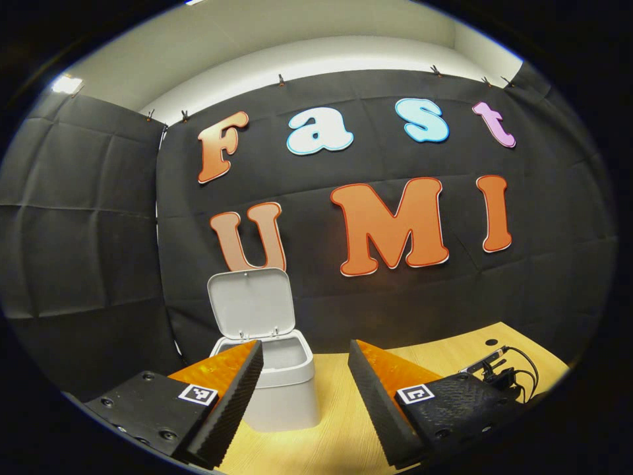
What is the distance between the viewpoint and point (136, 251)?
0.700 m

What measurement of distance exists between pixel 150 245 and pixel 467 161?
1420 mm

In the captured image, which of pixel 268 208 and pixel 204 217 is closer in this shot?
pixel 268 208

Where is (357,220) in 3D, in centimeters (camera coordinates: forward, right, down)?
(69.9, 13.7, -6.7)

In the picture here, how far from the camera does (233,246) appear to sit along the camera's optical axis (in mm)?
826

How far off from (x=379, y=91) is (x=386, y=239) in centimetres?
74.6

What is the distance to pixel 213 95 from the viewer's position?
1.000 meters

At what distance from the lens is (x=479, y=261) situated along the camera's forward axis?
612mm

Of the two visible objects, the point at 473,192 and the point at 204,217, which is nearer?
the point at 473,192

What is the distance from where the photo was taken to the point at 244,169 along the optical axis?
82.9 centimetres

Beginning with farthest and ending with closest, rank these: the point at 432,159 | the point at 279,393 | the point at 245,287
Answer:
the point at 432,159, the point at 245,287, the point at 279,393

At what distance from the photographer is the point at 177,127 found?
94.0 centimetres

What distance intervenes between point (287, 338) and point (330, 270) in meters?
0.321

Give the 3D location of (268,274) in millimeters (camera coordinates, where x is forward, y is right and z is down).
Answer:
(539, -126, 110)

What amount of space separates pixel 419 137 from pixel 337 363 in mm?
1074

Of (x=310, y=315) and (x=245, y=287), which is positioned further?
(x=310, y=315)

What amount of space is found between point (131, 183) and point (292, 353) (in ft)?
3.566

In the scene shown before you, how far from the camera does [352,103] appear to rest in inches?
28.50

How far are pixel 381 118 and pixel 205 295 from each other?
3.760ft

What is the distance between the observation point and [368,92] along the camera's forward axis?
2.315ft

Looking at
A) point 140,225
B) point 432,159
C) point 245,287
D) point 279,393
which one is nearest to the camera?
point 279,393

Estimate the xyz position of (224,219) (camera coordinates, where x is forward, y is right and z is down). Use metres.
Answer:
(0.825, -0.385, -0.088)

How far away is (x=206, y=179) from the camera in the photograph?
861 mm
